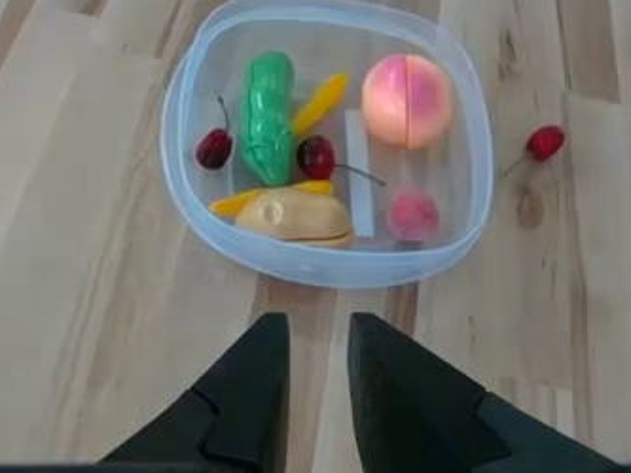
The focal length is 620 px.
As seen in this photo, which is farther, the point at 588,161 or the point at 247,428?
the point at 588,161

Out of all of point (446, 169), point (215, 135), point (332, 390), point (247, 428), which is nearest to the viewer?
point (247, 428)

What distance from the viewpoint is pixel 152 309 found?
30.6cm

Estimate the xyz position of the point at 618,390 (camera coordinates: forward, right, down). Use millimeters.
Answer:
(335, 160, 82)

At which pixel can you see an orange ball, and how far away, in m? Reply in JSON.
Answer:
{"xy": [408, 101], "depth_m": 0.341}

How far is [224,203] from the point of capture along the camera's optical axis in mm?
314

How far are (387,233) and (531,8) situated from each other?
0.768ft

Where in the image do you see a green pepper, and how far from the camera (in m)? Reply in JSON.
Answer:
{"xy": [268, 116], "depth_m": 0.330}

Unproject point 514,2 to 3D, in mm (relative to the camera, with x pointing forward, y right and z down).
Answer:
(461, 145, -172)

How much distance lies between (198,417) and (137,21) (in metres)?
0.371

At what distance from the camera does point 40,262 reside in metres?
0.305

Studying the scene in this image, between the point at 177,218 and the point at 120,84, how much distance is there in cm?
9.8

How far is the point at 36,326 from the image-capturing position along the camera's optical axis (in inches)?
11.45

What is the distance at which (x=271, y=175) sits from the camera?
32.7cm

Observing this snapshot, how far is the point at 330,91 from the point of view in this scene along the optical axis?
0.361m

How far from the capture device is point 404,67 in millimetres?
344

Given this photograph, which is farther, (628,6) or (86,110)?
(628,6)

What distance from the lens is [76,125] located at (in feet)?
1.129
